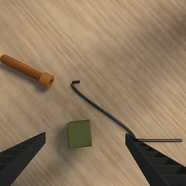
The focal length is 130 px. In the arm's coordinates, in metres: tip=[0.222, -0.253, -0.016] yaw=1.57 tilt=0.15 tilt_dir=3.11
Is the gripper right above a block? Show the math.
Block: pixel (79, 134)
Spot straight below the gripper: (86, 132)
Error right in the image ~ -0.010 m
Error up in the image ~ -0.003 m
Image right, in the arm's axes = (cos(yaw), sin(yaw)) = (cos(1.57), sin(1.57)) = (0.001, 1.000)
Image up, in the arm's axes = (-sin(yaw), cos(yaw)) = (-1.000, 0.001)
Move = error right * image right + error up * image up = -0.010 * (0.001, 1.000) + (-0.003) * (-1.000, 0.001) = (0.003, -0.010) m
Target = tip + move = (0.222, -0.253) + (0.003, -0.010) = (0.225, -0.263) m
Distance to move = sqrt(0.003**2 + (-0.010)**2) = 0.010 m
Lined up (within 0.02 m)? 0.010 < 0.02, so yes
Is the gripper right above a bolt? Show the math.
Bolt: pixel (28, 71)
Spot straight below the gripper: (86, 132)
Error right in the image ~ -0.100 m
Error up in the image ~ 0.094 m
Image right, in the arm's axes = (cos(yaw), sin(yaw)) = (cos(1.57), sin(1.57)) = (0.001, 1.000)
Image up, in the arm's axes = (-sin(yaw), cos(yaw)) = (-1.000, 0.001)
Move = error right * image right + error up * image up = -0.100 * (0.001, 1.000) + 0.094 * (-1.000, 0.001) = (-0.094, -0.100) m
Target = tip + move = (0.222, -0.253) + (-0.094, -0.100) = (0.128, -0.353) m
Distance to move = sqrt((-0.094)**2 + (-0.100)**2) = 0.137 m
Lined up (within 0.02 m)? 0.137 >= 0.02, so no
